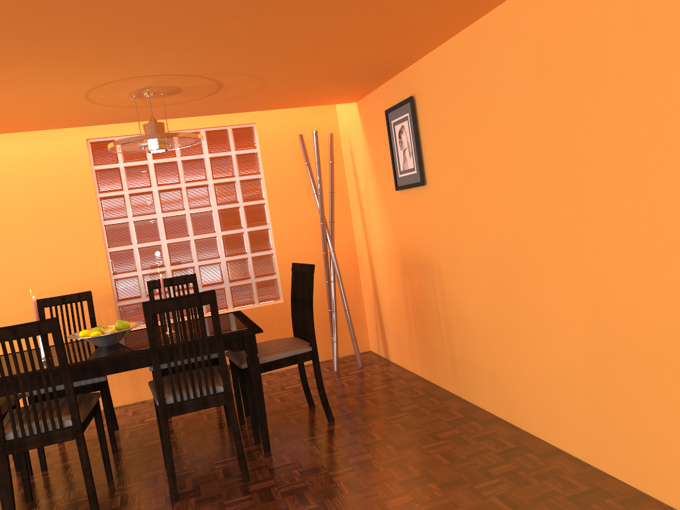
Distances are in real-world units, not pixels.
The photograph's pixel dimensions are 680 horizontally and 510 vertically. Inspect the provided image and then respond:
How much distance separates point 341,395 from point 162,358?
46.8 inches

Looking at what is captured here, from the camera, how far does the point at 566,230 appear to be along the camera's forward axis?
205cm

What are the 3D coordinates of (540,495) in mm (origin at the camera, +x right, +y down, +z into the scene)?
(672, 805, 1970)

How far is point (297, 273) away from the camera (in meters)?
3.16

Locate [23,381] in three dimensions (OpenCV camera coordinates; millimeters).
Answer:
(-1274, 509, 2372)

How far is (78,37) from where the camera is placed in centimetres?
191

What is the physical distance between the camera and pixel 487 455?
2.33m

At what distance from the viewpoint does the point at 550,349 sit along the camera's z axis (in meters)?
2.25

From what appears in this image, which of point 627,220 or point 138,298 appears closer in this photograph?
point 627,220

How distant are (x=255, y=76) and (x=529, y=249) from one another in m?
1.46

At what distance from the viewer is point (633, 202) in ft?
5.74

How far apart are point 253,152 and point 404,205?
4.12ft

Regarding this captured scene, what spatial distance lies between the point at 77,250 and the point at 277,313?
135 cm

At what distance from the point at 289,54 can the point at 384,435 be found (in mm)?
1724

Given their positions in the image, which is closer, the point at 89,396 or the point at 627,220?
the point at 627,220

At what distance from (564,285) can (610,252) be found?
0.27 meters

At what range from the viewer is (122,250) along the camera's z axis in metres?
3.80

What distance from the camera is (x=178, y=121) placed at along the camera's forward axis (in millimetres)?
3866

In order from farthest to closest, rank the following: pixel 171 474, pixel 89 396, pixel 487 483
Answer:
pixel 89 396 > pixel 171 474 > pixel 487 483

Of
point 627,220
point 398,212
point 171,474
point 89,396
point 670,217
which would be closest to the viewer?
point 670,217

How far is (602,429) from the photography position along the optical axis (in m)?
2.04

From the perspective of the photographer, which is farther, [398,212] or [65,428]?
[398,212]

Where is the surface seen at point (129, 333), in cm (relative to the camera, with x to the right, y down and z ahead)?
(-108, 40, 302)
